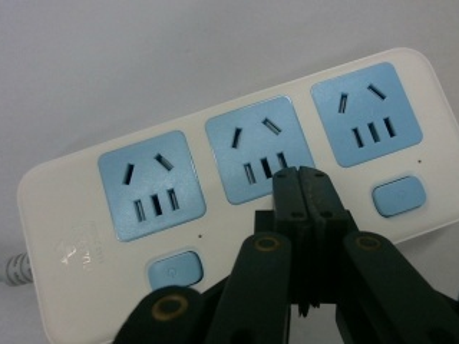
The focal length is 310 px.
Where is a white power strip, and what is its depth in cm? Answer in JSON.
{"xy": [256, 194], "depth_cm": 11.2}
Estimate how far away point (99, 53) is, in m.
0.155
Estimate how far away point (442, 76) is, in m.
0.150
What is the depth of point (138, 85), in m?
0.152
